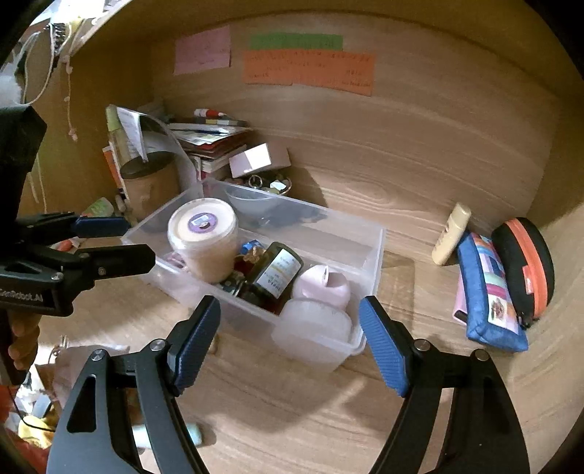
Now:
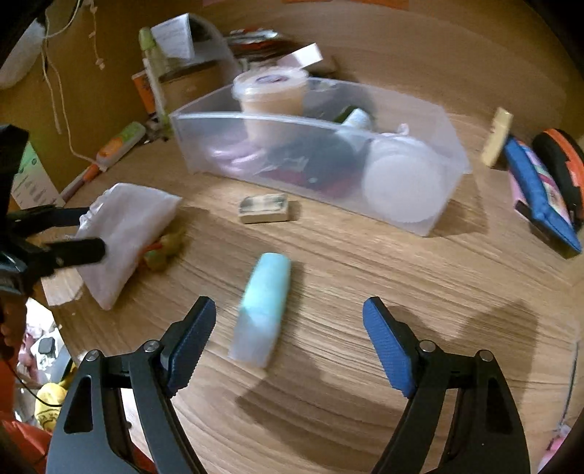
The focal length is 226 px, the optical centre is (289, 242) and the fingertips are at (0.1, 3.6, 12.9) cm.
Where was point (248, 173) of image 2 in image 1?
[186, 303]
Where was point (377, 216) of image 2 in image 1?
[288, 356]
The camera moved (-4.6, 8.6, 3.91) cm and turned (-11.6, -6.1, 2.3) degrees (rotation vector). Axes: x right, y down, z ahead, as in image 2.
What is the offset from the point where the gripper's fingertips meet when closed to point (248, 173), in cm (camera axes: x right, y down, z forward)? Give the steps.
Same point in image 1: (186, 303)
Lens distortion: too large to triangulate
Estimated depth ≈ 20.1 cm
Right of the camera ≈ -3.8 cm
Down from the camera ≈ -6.5 cm
From the fingertips = (right, down, depth) - fingertips = (-3.8, -6.5, 20.1) - (0.1, 3.6, 12.9) = (-3.9, -10.1, 7.2) cm
Between the fingers? no
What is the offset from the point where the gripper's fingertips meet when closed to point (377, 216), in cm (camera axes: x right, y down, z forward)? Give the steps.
Same point in image 1: (288, 356)
Lens distortion: too large to triangulate
Estimated depth ≈ 17.1 cm
Right of the camera ≈ 7.1 cm
Down from the camera ≈ -2.1 cm
From the fingertips = (right, down, depth) - fingertips = (7.1, -2.1, 17.1) - (0.1, 3.6, 12.9) = (7.0, -5.7, 4.2) cm
Between the fingers? no
